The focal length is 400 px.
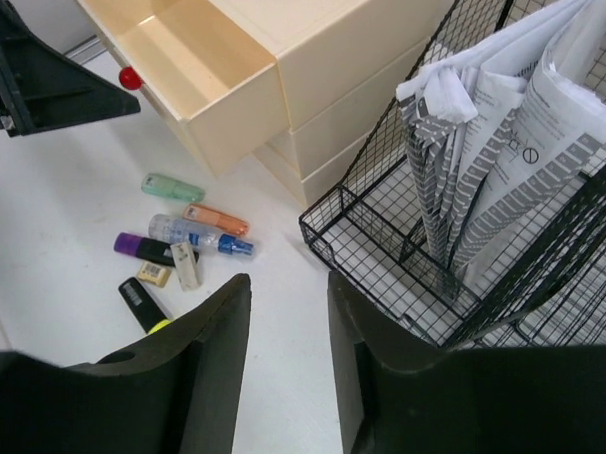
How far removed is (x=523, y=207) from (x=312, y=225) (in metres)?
0.250

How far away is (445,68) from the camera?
0.828ft

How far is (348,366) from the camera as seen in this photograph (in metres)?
0.086

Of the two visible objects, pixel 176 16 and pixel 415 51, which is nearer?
pixel 415 51

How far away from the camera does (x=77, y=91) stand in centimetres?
29.6

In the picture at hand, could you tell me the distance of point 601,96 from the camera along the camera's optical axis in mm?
450

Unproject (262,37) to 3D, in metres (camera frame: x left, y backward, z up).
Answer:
(0.029, -0.279, 0.134)

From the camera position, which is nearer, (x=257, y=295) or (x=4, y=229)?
(x=257, y=295)

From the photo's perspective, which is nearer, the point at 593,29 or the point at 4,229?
the point at 593,29

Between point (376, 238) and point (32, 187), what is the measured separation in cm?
47.6

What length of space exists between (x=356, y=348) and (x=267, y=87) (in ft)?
0.802

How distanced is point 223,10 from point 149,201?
11.47 inches

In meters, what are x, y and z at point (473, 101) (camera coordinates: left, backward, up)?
(-0.110, -0.253, 0.081)

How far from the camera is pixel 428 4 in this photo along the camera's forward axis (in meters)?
0.330

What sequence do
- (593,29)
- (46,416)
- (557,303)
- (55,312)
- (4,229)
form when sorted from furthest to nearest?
(4,229), (55,312), (557,303), (593,29), (46,416)

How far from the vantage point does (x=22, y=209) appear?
0.532 metres

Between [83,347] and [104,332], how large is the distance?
2.7 cm

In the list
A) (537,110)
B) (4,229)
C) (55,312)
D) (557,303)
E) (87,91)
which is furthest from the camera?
(4,229)

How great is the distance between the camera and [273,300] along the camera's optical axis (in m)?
0.444

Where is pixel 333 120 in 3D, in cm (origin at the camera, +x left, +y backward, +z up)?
(-2.8, -36.4, 9.8)

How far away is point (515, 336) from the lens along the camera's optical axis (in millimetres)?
396

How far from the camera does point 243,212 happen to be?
1.624 feet

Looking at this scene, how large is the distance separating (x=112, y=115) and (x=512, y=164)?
30.1 centimetres
